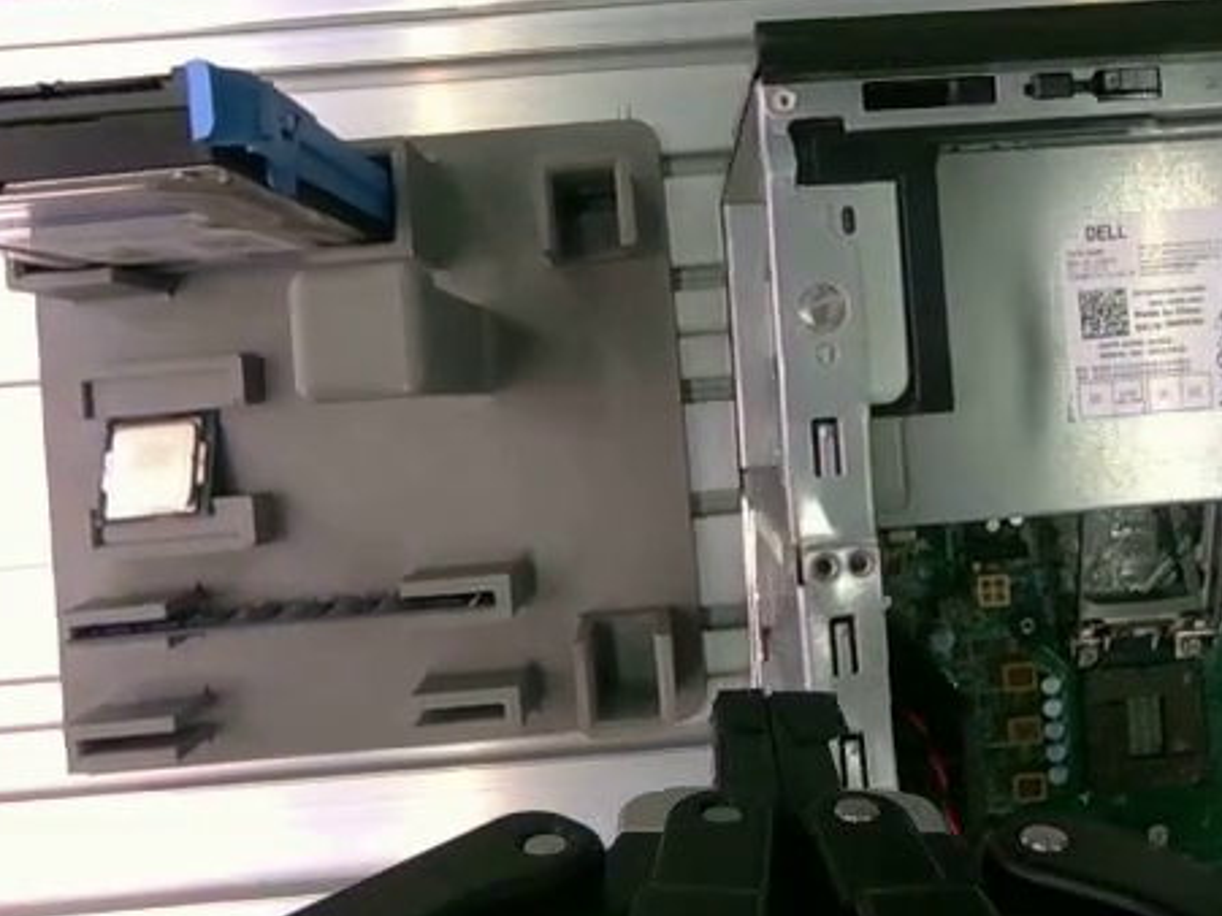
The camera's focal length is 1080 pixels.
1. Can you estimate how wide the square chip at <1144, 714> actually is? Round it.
0.04 m
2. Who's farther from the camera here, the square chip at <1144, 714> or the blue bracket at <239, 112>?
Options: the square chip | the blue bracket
the square chip
